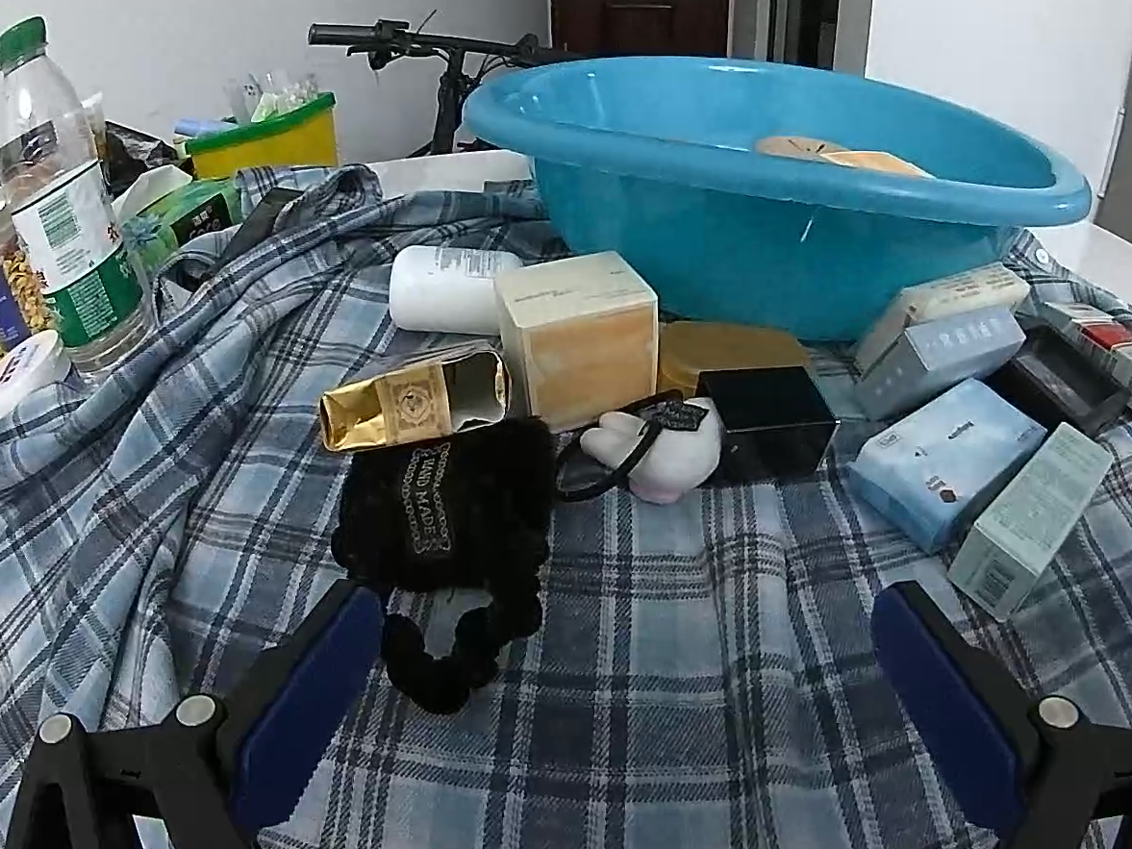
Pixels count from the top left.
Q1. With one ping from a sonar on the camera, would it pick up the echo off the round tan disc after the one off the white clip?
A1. Yes

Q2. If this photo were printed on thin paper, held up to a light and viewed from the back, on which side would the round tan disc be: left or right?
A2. Left

